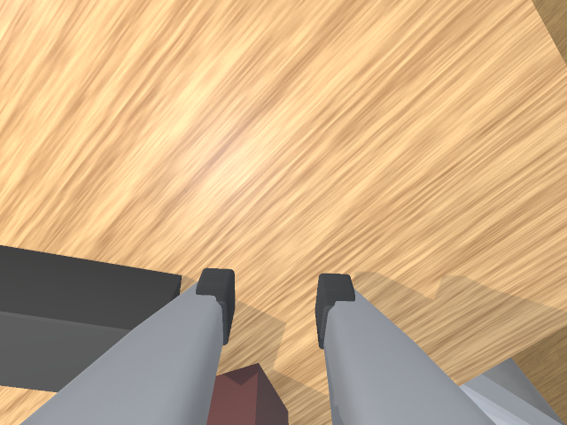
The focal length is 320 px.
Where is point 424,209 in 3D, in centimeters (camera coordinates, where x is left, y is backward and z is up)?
(-6.1, -13.7, 0.1)

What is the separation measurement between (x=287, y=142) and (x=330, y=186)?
0.083 ft

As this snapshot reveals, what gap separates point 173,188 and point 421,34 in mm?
107

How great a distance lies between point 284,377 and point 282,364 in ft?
0.04

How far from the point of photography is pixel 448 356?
175 mm

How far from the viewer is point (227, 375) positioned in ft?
0.57

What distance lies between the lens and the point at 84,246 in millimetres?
141

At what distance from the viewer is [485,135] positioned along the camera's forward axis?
125 mm

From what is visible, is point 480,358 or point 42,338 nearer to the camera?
point 42,338

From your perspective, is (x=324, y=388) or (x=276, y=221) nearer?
(x=276, y=221)

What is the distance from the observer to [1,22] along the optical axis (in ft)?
0.35

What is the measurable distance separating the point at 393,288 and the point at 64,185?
0.15 meters

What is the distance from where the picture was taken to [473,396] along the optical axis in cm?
19.0

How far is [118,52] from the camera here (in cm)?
11.0

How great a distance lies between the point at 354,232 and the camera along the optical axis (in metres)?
0.14

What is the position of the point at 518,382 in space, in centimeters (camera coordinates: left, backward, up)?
(-24.5, -33.5, -17.8)

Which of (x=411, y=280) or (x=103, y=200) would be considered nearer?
(x=103, y=200)
